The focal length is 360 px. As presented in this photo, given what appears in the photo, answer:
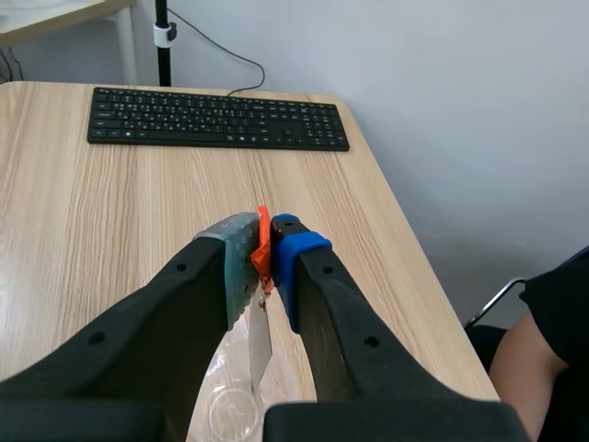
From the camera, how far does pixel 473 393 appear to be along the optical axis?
0.424 m

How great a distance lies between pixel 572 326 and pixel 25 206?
721 mm

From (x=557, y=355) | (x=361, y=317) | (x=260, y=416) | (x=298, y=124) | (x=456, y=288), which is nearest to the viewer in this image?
(x=361, y=317)

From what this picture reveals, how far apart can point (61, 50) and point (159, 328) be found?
1055mm

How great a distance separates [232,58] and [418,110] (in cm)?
41.2

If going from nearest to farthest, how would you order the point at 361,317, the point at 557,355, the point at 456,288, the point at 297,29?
the point at 361,317
the point at 557,355
the point at 297,29
the point at 456,288

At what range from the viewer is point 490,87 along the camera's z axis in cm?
60.0

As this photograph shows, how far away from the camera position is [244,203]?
0.516 metres

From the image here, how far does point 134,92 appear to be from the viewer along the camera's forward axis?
57.3 cm

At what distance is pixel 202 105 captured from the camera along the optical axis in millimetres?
595

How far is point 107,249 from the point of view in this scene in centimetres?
42.8

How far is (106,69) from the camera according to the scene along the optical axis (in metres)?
0.914

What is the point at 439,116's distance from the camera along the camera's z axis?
66.8 centimetres

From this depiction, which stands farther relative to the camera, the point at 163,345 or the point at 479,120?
the point at 479,120

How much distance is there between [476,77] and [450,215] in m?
0.303

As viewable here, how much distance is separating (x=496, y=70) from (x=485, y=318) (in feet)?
1.717

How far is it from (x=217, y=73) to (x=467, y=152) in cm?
56.9

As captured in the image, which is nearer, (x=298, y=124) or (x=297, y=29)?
(x=298, y=124)

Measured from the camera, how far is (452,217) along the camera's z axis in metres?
0.796

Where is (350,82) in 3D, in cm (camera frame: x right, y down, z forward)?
(9.8, -26.6, 70.1)

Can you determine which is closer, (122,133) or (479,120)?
(122,133)

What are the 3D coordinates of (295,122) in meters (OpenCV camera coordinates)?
(-0.007, -0.170, 0.632)

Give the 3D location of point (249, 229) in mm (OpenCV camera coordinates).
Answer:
(-16, 4, 119)
